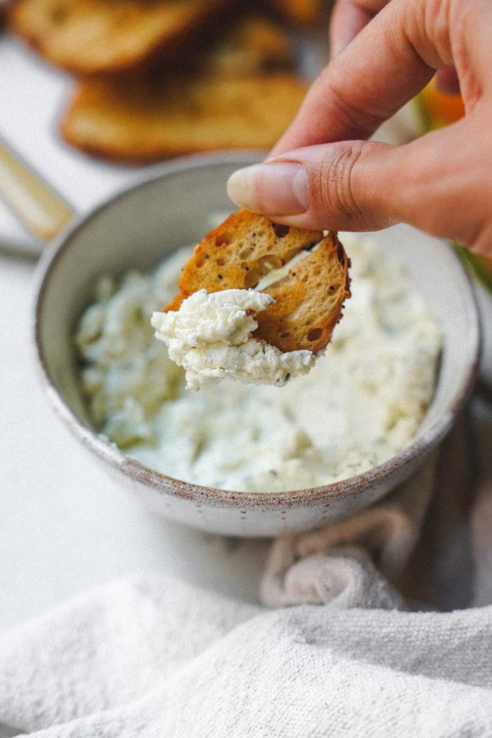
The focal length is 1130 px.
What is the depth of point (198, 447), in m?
0.311
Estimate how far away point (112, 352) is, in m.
0.327
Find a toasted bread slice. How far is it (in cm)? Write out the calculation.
Pixel: (181, 116)
Edge pixels: (61, 127), (300, 102)
Size in pixels = √((300 - 61)² + (127 - 102)²) = 240 px
Real size ≈ 8.8 cm
Depth = focal length × real size / size in pixels = 1130 × 8.8 / 240 = 41.4 cm
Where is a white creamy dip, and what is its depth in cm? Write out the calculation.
Pixel: (259, 416)
Edge pixels: (86, 395), (434, 380)
Size in pixels = √((434 - 86)² + (395 - 380)²) = 348 px
Real size ≈ 9.9 cm
Depth = focal length × real size / size in pixels = 1130 × 9.9 / 348 = 32.1 cm
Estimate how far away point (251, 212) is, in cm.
28.5
